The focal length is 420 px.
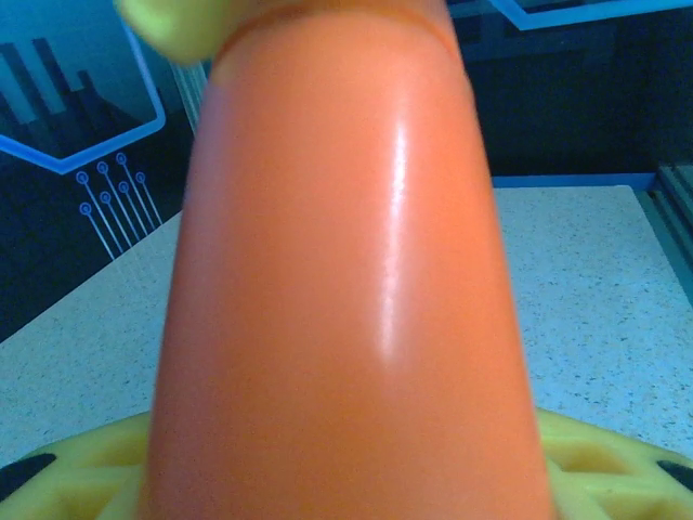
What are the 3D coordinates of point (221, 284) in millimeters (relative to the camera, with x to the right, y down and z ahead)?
(-14, 3, 48)

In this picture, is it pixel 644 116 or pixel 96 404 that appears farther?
pixel 644 116

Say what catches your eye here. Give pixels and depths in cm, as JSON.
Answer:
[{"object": "bottle", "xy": [347, 304], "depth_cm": 4.5}]

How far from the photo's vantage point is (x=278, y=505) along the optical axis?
4.2cm

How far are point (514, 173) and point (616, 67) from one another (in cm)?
18.5

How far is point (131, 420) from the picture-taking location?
72mm

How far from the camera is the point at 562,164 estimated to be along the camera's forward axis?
0.63m

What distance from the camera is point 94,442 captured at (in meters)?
0.07

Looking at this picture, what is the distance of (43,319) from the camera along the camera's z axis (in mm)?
520

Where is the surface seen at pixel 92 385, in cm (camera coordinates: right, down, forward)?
(-24.5, 12.1, 40.3)

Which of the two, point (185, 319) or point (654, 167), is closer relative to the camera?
point (185, 319)

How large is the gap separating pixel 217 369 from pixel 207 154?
0.03 m

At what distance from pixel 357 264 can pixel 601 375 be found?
0.34 meters

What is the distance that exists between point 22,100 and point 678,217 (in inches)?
31.68

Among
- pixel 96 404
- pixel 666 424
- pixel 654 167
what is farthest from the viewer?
pixel 654 167

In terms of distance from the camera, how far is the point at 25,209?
514mm

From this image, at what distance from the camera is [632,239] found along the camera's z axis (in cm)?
45.0

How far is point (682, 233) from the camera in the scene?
47.2cm
